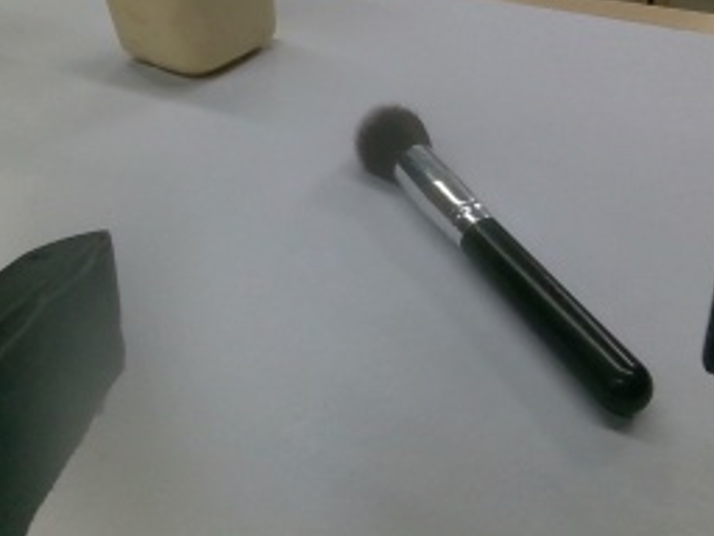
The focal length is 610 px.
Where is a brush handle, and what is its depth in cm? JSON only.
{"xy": [609, 372], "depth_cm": 16.8}
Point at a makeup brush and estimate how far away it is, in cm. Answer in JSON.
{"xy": [394, 154], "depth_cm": 25.5}
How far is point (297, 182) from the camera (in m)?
0.272
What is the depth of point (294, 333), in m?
0.202
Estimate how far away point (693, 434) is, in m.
0.166
